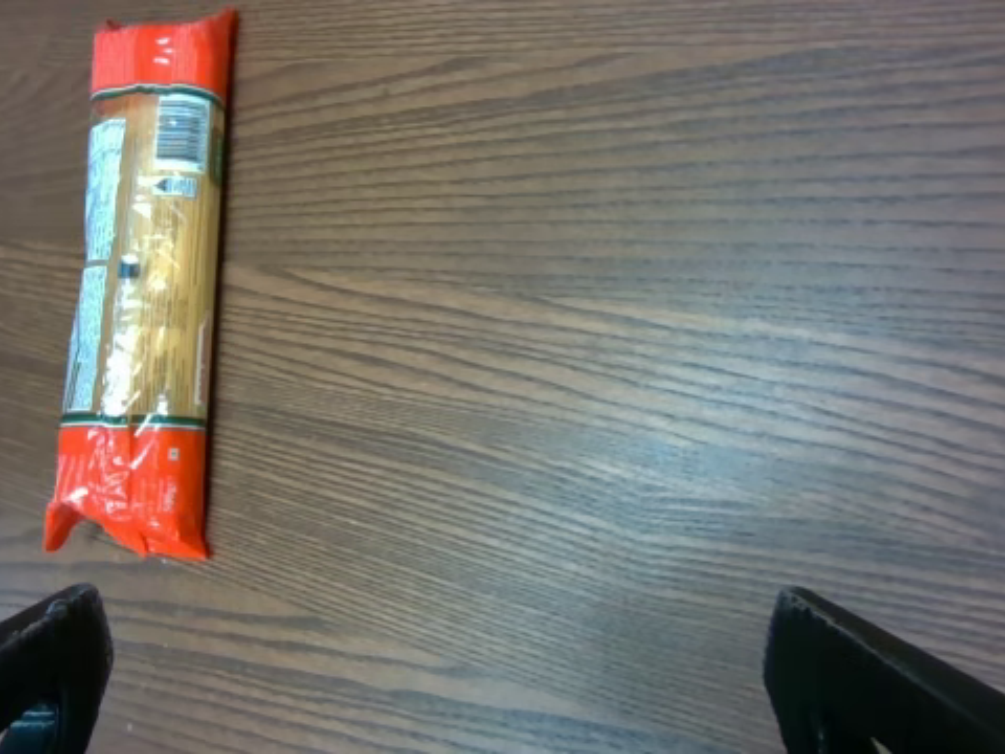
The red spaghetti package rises 45 mm from the table.
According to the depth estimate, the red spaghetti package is 327 mm from the camera.
